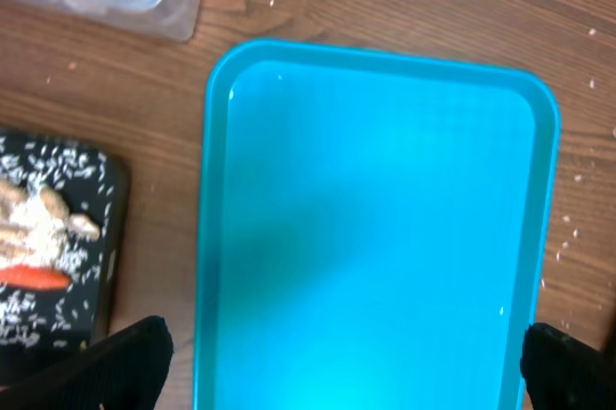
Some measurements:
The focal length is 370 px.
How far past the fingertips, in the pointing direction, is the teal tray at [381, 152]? ~24 cm
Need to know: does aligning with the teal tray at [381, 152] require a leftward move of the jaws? no
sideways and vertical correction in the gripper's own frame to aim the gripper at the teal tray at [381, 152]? right: 3 cm, down: 3 cm
